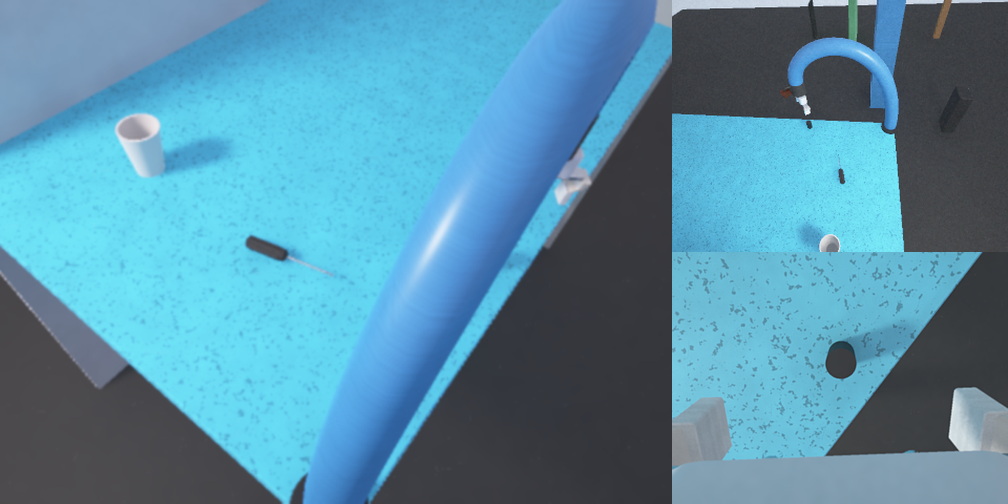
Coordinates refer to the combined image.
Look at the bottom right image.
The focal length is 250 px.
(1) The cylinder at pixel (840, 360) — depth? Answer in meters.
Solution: About 0.22 m.
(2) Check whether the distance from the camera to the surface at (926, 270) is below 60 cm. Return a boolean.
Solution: True
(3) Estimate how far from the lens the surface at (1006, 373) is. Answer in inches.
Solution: About 47 in.
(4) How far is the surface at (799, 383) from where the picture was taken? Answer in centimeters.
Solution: About 27 cm.
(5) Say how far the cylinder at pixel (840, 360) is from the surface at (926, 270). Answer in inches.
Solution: About 5 in.
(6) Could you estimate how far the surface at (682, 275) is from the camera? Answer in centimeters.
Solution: About 24 cm.
